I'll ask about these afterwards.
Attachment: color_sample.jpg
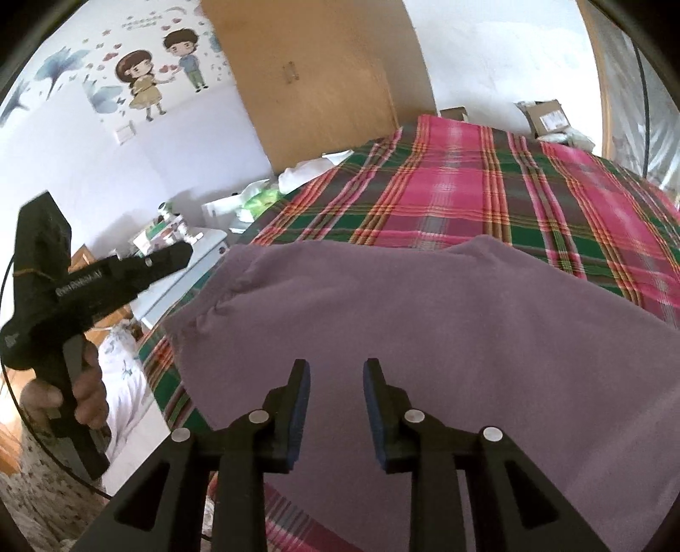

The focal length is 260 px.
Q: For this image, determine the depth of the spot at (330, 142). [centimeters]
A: 103.2 cm
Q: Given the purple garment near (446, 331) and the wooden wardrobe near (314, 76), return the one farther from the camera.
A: the wooden wardrobe
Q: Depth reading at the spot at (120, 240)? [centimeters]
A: 86.3 cm
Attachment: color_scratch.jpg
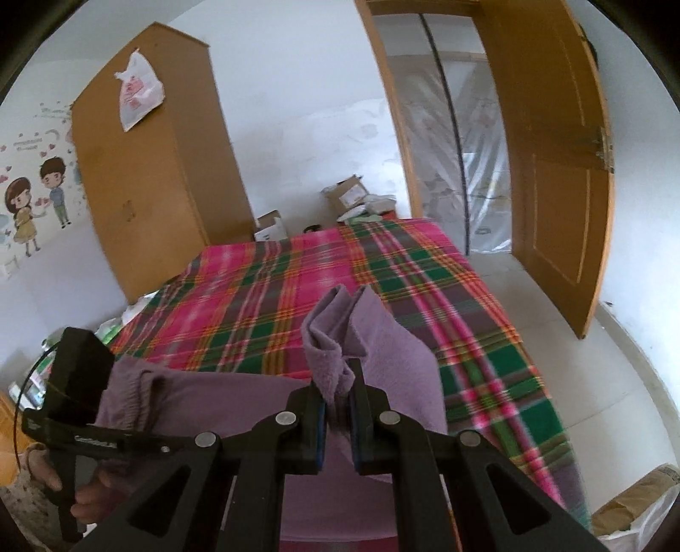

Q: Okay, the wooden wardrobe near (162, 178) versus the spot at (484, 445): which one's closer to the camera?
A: the spot at (484, 445)
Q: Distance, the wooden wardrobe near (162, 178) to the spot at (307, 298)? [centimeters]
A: 102.9 cm
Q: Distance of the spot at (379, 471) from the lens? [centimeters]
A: 6.5 cm
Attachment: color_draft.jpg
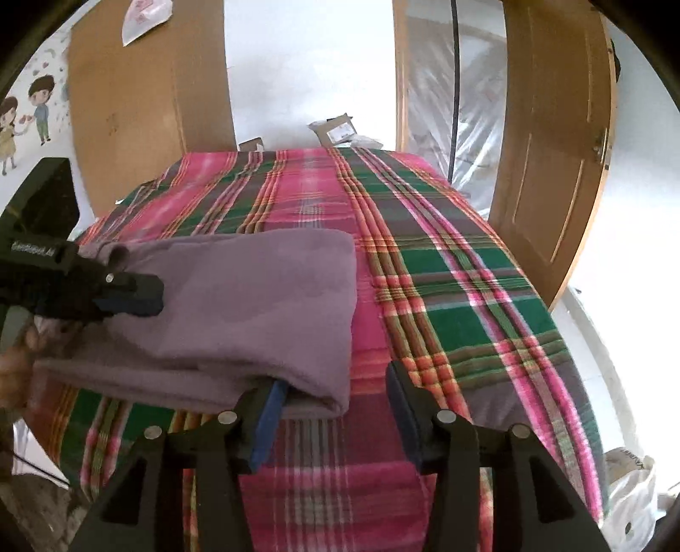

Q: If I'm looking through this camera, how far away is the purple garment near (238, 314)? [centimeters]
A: 14.4 cm
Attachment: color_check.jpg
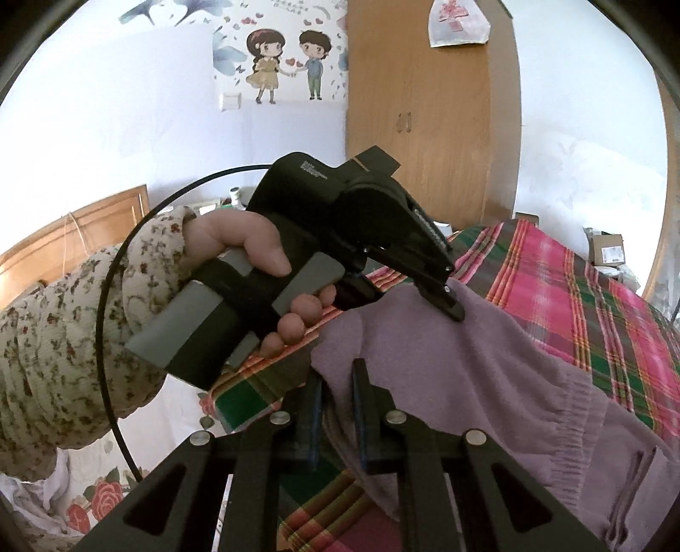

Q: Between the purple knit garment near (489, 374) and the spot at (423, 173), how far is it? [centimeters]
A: 108.0 cm
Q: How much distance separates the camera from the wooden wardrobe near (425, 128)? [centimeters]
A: 90.6 cm
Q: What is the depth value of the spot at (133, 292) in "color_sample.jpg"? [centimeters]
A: 19.1 cm
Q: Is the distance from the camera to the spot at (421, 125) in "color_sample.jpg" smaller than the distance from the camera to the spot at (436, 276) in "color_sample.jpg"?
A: no
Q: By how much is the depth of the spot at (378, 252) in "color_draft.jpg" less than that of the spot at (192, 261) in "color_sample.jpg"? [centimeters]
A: 51.3 cm
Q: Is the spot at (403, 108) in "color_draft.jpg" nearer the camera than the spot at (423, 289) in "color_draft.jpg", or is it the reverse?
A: the spot at (423, 289) in "color_draft.jpg"
